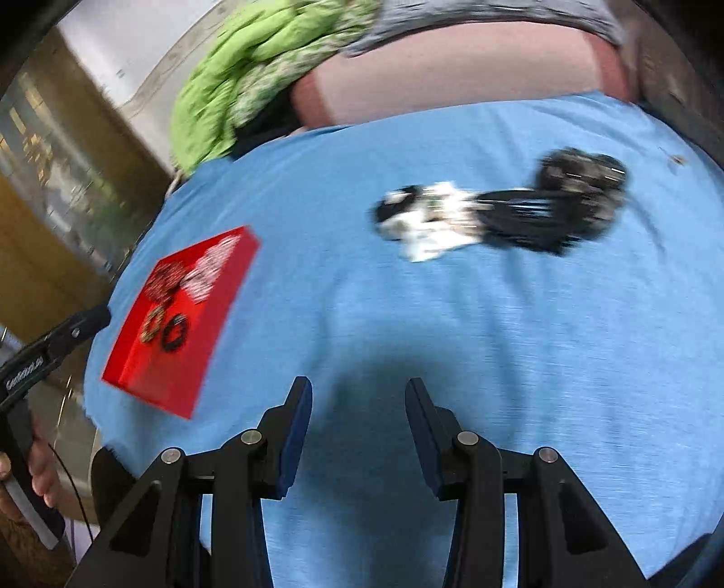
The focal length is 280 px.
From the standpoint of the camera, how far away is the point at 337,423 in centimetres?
17.0

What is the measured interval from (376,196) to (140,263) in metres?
0.63

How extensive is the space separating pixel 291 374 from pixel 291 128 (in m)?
0.68

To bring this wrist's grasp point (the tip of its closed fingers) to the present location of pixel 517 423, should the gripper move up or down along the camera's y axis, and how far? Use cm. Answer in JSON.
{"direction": "down", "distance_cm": 2.6}

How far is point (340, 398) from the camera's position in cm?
17.9

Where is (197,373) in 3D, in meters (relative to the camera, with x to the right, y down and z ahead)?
(-0.156, 0.060, 0.236)

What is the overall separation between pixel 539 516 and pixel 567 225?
192mm

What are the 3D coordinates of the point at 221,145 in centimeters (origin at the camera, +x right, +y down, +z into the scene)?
(-39.3, -48.3, 63.0)

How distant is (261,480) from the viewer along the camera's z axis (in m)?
0.06

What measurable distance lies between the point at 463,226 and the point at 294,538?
26.0 centimetres

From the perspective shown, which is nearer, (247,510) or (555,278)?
(247,510)

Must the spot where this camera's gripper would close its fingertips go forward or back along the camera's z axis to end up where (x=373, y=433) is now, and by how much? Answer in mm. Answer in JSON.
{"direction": "forward", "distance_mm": 29}

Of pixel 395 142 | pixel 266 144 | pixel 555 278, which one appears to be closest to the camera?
pixel 555 278

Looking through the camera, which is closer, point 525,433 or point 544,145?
point 525,433

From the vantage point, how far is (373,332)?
7.84 inches

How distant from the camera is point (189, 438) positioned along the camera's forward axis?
20.9 cm

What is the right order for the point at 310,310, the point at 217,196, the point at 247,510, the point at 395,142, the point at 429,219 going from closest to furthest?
the point at 247,510
the point at 429,219
the point at 310,310
the point at 395,142
the point at 217,196

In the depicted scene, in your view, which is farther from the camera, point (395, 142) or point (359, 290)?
point (395, 142)

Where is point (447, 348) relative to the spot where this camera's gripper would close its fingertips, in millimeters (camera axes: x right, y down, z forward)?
(57, -13, 42)

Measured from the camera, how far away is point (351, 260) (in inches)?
9.93

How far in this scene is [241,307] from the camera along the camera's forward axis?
0.920 feet

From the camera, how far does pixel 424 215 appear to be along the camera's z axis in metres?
0.21

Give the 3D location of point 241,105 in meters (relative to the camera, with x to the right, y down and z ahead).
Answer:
(-0.306, -0.545, 0.537)

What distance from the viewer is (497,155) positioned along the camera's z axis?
0.26 metres

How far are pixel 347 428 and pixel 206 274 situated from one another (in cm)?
24.1

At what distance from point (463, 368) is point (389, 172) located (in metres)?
0.26

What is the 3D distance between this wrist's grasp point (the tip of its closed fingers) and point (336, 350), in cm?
7.4
